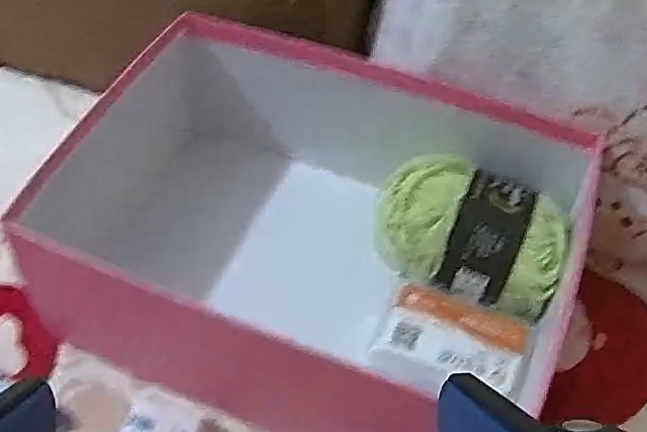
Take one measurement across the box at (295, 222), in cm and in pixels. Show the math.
Physical span ≈ 22.7 cm
Edges: (220, 409), (362, 59)
Span in pixels = √((362 − 220)² + (409 − 59)²) = 378 px
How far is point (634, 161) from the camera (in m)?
0.409
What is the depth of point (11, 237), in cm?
37.8
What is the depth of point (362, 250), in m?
0.492
